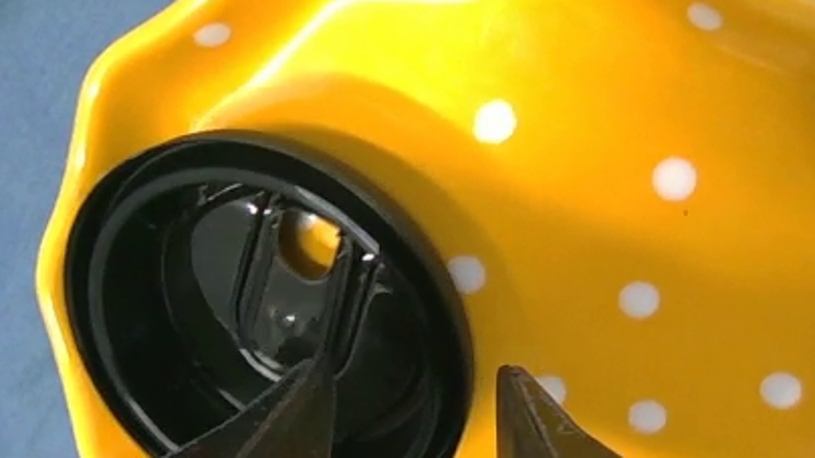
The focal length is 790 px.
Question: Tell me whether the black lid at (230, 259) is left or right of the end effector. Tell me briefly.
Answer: Left.

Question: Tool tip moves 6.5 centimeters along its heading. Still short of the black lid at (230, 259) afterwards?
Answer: No.

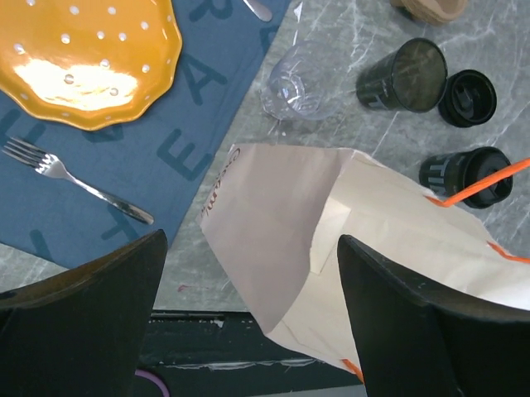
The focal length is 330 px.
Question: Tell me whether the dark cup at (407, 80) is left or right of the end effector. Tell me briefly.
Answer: Right.

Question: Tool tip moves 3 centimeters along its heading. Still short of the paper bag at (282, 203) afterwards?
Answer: Yes.

